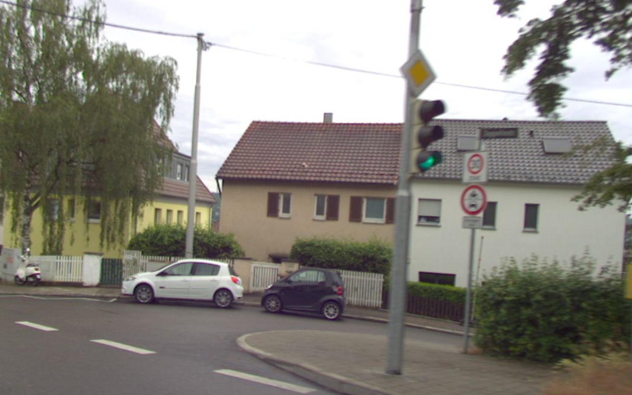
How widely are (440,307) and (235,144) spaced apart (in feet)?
41.3

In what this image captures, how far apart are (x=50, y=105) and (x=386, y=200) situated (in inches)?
558

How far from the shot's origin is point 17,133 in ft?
71.1

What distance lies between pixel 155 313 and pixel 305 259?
9.45 metres

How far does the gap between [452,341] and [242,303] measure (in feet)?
24.7

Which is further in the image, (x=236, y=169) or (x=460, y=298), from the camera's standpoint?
(x=236, y=169)

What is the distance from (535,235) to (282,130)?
12424 millimetres

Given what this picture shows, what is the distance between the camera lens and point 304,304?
61.1 feet

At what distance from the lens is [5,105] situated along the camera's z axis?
80.0ft

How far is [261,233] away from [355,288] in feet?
19.5

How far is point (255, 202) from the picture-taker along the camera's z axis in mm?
26469

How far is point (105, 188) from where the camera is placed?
27533 millimetres

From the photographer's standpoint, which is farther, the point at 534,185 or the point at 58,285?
the point at 534,185

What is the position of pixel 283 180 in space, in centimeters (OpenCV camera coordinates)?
(-144, -72, 2627)

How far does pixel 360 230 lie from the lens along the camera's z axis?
2554 centimetres

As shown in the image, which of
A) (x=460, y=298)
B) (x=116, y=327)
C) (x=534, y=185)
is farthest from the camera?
(x=534, y=185)

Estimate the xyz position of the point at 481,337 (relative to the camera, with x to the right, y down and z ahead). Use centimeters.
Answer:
(321, 268, 1209)

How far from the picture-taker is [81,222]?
102 feet

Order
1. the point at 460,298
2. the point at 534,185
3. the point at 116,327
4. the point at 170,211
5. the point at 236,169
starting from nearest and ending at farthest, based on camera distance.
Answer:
the point at 116,327 → the point at 460,298 → the point at 534,185 → the point at 236,169 → the point at 170,211

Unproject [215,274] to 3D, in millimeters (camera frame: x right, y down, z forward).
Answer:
(-3226, 2379, 18924)

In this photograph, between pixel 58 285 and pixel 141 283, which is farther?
pixel 58 285

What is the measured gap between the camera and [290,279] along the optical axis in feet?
61.8

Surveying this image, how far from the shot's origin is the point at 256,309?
18.2 m
